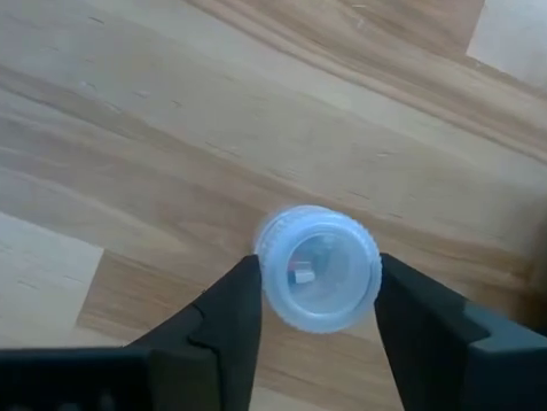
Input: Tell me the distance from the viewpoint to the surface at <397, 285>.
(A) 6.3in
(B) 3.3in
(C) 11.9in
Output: B
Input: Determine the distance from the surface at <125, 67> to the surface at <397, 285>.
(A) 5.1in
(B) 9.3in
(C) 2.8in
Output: A
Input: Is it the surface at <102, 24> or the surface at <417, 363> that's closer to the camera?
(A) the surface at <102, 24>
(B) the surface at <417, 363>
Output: B
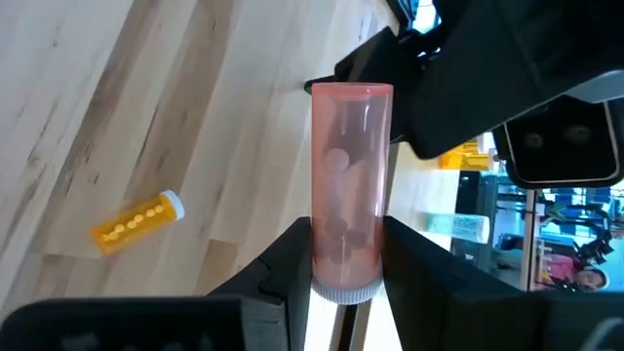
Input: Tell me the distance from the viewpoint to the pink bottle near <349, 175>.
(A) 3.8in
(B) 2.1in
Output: A
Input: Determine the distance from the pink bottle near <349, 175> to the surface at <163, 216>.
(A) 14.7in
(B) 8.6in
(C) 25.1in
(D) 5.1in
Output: B
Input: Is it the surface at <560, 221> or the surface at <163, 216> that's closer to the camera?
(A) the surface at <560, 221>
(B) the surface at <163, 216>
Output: B
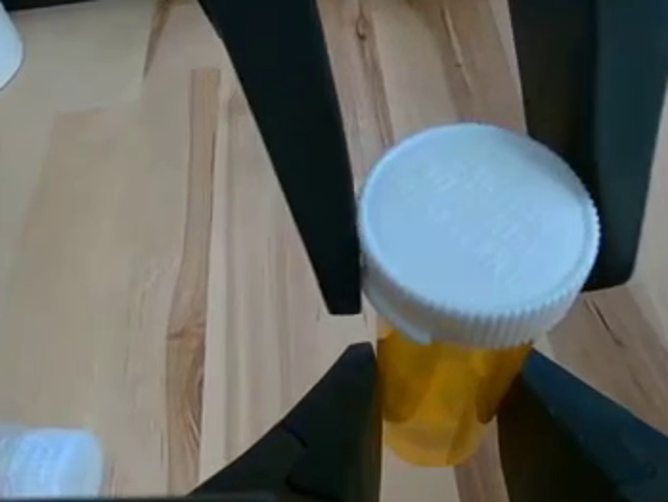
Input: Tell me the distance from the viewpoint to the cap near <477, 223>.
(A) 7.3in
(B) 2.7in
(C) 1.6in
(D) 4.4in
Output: B
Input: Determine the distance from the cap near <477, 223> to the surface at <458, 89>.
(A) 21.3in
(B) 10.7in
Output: B
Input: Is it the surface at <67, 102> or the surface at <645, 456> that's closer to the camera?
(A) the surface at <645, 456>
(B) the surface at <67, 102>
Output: A
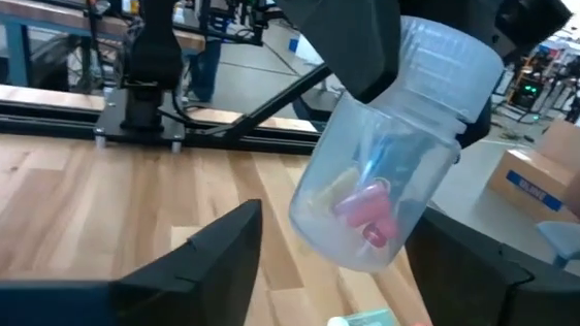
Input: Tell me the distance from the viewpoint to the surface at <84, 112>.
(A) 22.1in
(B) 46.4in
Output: A
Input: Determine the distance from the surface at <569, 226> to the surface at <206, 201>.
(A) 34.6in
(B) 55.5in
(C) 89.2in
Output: A
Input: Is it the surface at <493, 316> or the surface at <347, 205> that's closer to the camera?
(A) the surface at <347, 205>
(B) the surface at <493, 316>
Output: B
